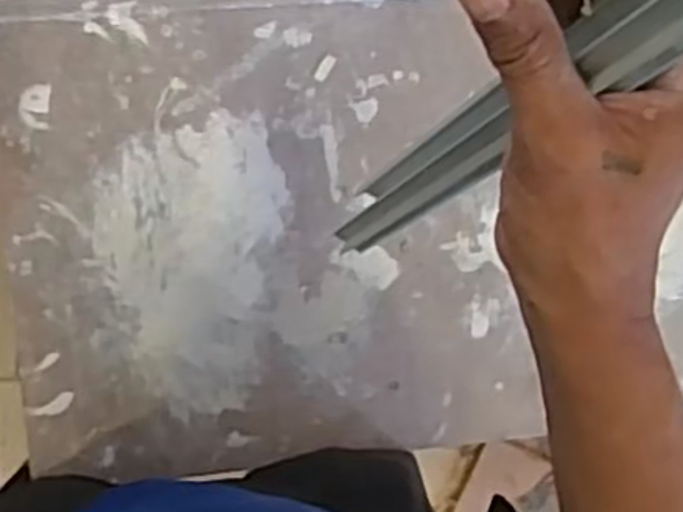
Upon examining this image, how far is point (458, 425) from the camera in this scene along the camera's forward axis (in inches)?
31.04

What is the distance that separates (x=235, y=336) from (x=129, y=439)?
11.2 centimetres

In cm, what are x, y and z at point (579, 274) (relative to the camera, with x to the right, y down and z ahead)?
(7.9, 0.6, 32.6)

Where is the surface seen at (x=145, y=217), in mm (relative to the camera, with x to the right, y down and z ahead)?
(-150, -30, 772)

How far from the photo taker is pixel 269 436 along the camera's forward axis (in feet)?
2.560

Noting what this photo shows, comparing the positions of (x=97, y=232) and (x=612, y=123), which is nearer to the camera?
(x=612, y=123)

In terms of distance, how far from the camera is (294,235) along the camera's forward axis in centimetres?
77.7

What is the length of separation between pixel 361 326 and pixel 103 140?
244mm

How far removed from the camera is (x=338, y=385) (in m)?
0.782

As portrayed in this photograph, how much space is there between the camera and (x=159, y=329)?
2.546 ft

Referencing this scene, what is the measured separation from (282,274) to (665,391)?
464mm

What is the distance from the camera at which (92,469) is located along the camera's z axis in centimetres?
77.1

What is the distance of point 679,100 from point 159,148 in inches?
20.59

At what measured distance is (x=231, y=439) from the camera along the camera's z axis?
778mm

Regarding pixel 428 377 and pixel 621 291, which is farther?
pixel 428 377

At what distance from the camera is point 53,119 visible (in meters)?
0.766

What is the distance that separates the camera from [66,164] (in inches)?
30.23

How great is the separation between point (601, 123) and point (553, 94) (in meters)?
0.018

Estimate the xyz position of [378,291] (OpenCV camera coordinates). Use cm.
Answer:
(3.0, 2.8, 78.5)

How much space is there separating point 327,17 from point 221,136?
122 millimetres
